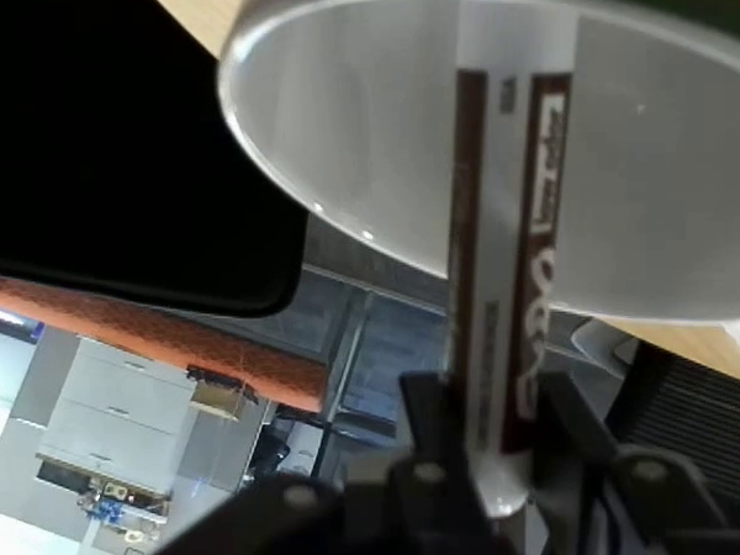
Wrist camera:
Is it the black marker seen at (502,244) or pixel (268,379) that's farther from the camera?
Pixel (268,379) is further.
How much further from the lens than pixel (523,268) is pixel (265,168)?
About 4.8 centimeters.
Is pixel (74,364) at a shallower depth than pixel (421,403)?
Nope
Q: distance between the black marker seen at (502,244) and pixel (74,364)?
Estimated: 560.7 centimeters.
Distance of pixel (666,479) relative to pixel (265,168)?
approx 10.5 centimeters
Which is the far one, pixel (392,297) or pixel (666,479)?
Looks like pixel (392,297).
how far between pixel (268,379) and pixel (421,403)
~424.9 centimeters
